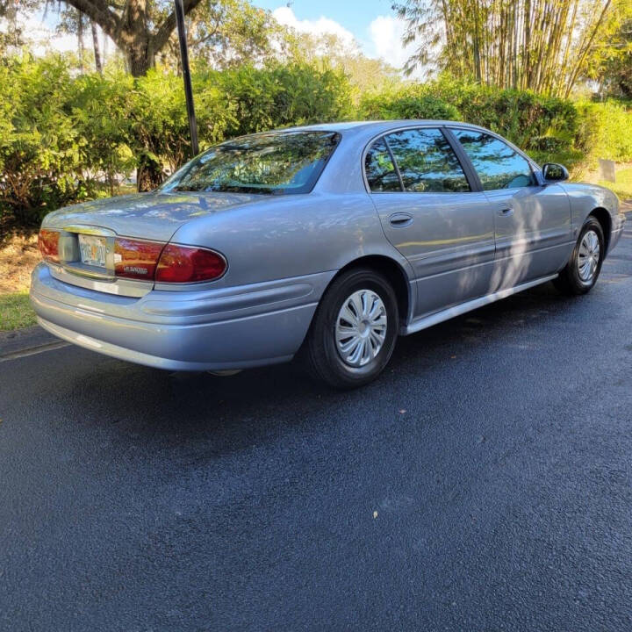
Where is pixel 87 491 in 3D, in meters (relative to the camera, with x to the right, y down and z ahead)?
(-0.98, 0.75, 2.47)

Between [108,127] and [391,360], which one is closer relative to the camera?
[391,360]

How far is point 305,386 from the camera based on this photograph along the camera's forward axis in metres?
3.54

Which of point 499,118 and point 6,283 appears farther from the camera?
point 499,118

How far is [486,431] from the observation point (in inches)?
115

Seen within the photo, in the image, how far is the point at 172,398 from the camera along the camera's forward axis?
11.0 ft

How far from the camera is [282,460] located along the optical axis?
107 inches

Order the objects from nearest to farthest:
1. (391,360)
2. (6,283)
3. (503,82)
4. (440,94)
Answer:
1. (391,360)
2. (6,283)
3. (440,94)
4. (503,82)

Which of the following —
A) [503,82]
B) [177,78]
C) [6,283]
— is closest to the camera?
[6,283]

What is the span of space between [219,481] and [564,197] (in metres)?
3.79

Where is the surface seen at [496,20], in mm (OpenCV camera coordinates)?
(4190, -6862, 13367)

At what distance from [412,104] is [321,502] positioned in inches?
387

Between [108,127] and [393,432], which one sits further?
[108,127]

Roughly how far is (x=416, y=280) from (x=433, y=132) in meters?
1.16

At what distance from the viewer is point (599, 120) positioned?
14.3 m

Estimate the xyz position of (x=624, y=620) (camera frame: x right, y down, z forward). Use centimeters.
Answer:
(94, 93, 175)

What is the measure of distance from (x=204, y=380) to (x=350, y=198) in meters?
1.45

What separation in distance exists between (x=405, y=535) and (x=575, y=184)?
13.3ft

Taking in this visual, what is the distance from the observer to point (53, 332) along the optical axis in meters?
3.32

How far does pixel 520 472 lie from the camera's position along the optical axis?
8.37 feet

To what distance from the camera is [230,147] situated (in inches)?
159

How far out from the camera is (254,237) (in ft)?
9.10

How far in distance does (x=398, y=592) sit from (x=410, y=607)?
72 millimetres
